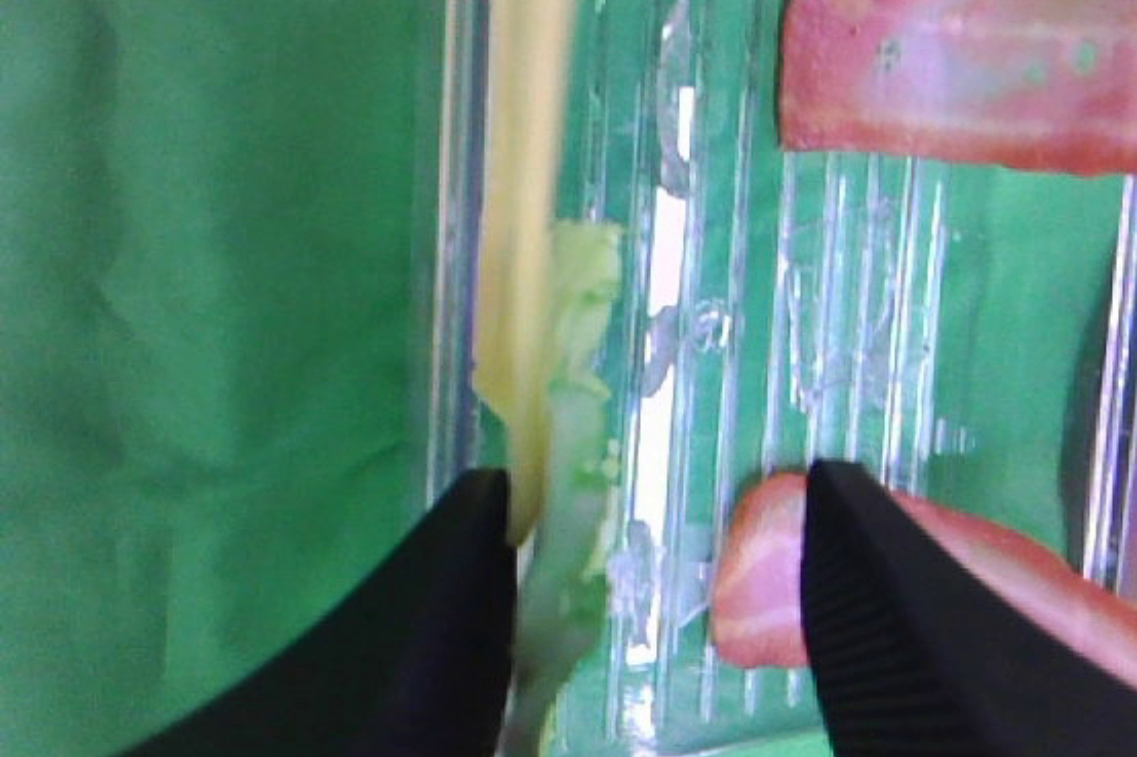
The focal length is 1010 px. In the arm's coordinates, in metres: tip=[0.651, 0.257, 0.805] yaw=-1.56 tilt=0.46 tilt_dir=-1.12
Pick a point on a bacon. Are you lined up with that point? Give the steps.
Bacon: at (1133, 58)
Where the gripper would land: (480, 377)
Error right in the image ≈ 0.113 m
Error up in the image ≈ 0.060 m
Image right, in the arm's axes = (cos(yaw), sin(yaw)) = (cos(-1.56), sin(-1.56)) = (0.011, -1.000)
Image up, in the arm's axes = (-sin(yaw), cos(yaw)) = (1.000, 0.011)
Move = error right × image right + error up × image up = 0.113 × (0.011, -1.000) + 0.060 × (1.000, 0.011) = (0.061, -0.112) m
Goal = tip + move = (0.651, 0.257) + (0.061, -0.112) = (0.712, 0.145) m
Distance to move = √(0.061² + (-0.112)²) = 0.128 m
Lined up (within 0.02 m)? 0.128 ≥ 0.02, so no
